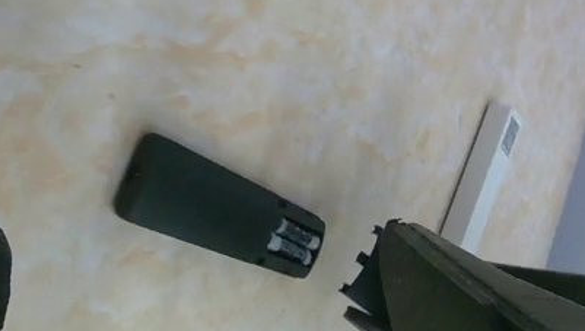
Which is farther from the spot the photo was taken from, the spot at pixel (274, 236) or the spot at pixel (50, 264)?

spot at pixel (274, 236)

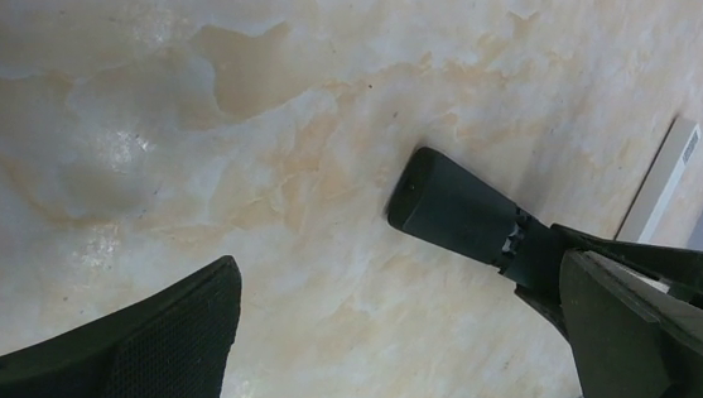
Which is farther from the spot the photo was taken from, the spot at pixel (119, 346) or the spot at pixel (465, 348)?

spot at pixel (465, 348)

